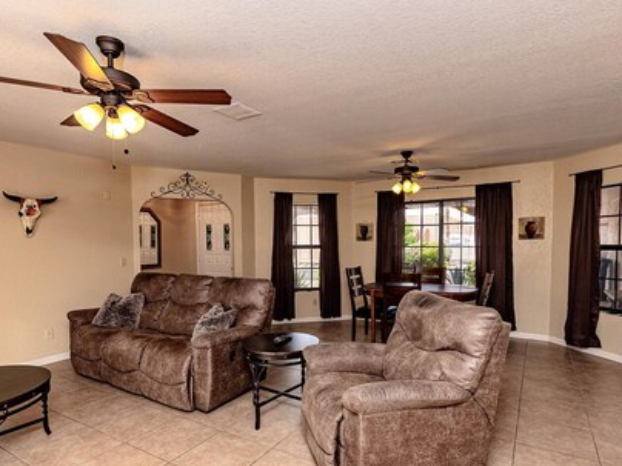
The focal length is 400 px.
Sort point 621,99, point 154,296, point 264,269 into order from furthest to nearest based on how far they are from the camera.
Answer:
point 264,269 > point 154,296 > point 621,99

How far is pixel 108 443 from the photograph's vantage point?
2.68 metres

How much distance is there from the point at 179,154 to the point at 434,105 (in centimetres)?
310

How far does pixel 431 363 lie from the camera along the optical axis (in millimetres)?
2296

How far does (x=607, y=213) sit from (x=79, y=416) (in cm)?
609

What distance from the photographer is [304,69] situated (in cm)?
258

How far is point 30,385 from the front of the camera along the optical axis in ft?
8.27

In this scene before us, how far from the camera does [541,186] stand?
18.4 ft

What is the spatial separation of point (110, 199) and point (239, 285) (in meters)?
2.56

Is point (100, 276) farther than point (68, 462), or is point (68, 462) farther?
point (100, 276)

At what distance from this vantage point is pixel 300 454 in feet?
8.36

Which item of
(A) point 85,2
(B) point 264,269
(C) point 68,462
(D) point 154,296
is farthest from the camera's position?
(B) point 264,269

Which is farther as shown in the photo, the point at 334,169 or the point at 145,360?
the point at 334,169

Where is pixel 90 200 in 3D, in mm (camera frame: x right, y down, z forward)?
(-2811, -395, 5043)

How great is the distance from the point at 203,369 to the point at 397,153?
10.9ft

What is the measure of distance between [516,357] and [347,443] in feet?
12.0

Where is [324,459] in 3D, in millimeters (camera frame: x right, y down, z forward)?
(71, 1263, 2120)

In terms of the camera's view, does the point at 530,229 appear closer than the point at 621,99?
No

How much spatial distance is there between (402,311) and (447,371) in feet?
2.42

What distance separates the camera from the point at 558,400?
11.2 feet

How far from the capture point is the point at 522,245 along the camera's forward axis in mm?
5757

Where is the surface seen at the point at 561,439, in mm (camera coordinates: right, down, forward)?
(1785, 1480, 2746)

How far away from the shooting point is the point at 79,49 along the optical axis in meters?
1.66
